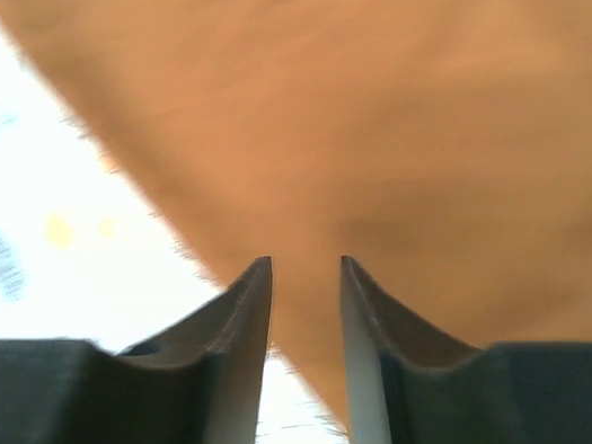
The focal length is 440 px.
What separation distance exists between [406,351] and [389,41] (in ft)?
0.514

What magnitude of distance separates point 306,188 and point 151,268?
10.9 centimetres

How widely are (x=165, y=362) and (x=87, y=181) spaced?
0.235 m

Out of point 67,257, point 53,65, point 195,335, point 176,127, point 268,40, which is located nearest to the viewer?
point 195,335

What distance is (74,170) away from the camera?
27.3 cm

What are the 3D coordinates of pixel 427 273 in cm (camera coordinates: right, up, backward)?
(6.0, -2.3, -20.0)

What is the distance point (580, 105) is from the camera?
167mm

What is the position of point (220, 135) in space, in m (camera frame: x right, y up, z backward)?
(-0.039, 0.045, -0.229)

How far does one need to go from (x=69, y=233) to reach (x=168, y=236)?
0.077 metres

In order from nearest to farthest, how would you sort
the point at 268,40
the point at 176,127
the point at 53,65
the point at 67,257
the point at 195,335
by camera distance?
1. the point at 195,335
2. the point at 268,40
3. the point at 176,127
4. the point at 53,65
5. the point at 67,257

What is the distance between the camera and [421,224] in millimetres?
198

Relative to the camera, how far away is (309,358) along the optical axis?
230 millimetres

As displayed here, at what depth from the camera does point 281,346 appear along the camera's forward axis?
235mm

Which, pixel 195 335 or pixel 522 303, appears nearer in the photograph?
pixel 195 335

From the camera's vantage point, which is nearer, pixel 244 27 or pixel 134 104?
pixel 244 27

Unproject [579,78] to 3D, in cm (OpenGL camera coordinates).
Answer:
(11.0, 5.6, -16.6)

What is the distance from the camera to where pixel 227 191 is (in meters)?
0.232

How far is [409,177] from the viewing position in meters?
0.196

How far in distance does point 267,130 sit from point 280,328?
0.102 metres

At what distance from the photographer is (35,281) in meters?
0.301

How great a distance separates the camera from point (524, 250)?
18.3 centimetres

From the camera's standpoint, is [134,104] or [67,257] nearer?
[134,104]

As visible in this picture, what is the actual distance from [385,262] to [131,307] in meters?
0.159
